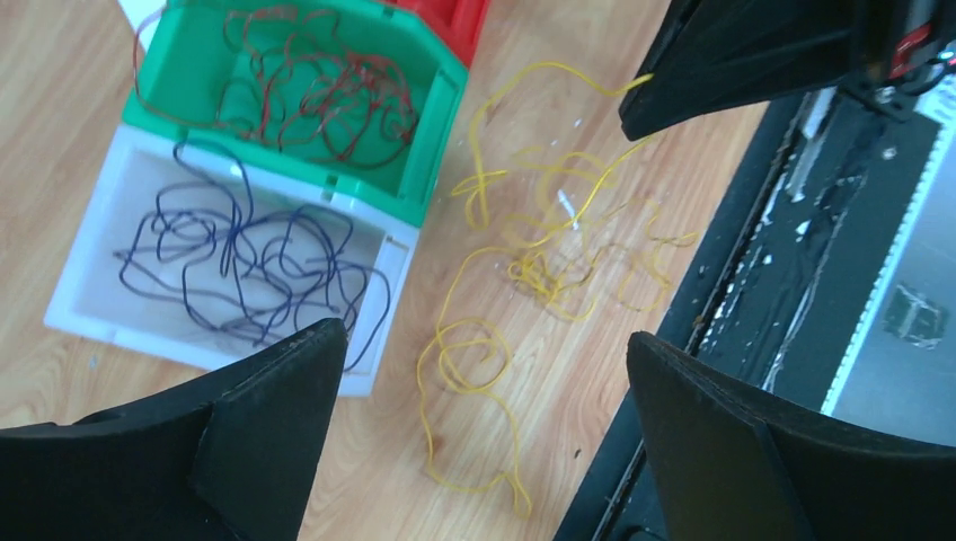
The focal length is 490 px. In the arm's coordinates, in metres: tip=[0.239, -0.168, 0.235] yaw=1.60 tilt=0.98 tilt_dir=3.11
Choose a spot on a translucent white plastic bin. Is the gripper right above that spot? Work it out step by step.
Translucent white plastic bin: pixel (97, 310)
Going straight down, the gripper lands at: (457, 330)
Error right in the image ≈ -0.209 m
Error up in the image ≈ 0.007 m
Image right, in the arm's axes = (cos(yaw), sin(yaw)) = (cos(1.60), sin(1.60)) = (-0.029, 1.000)
Image up, in the arm's axes = (-sin(yaw), cos(yaw)) = (-1.000, -0.029)
Move = error right · image right + error up · image up = -0.209 · (-0.029, 1.000) + 0.007 · (-1.000, -0.029) = (-0.001, -0.209) m
Goal = tip + move = (0.239, -0.168) + (-0.001, -0.209) = (0.238, -0.377) m
Length of the move = √((-0.001)² + (-0.209)²) = 0.209 m
Lined up (within 0.02 m)? 0.209 ≥ 0.02, so no
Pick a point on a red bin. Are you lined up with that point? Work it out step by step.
Red bin: pixel (462, 28)
Going straight down, the gripper lands at: (457, 330)
Error right in the image ≈ -0.005 m
Error up in the image ≈ 0.212 m
Image right, in the arm's axes = (cos(yaw), sin(yaw)) = (cos(1.60), sin(1.60)) = (-0.029, 1.000)
Image up, in the arm's axes = (-sin(yaw), cos(yaw)) = (-1.000, -0.029)
Move = error right · image right + error up · image up = -0.005 · (-0.029, 1.000) + 0.212 · (-1.000, -0.029) = (-0.212, -0.011) m
Goal = tip + move = (0.239, -0.168) + (-0.212, -0.011) = (0.027, -0.179) m
Length of the move = √((-0.212)² + (-0.011)²) = 0.212 m
Lined up (within 0.02 m)? 0.212 ≥ 0.02, so no
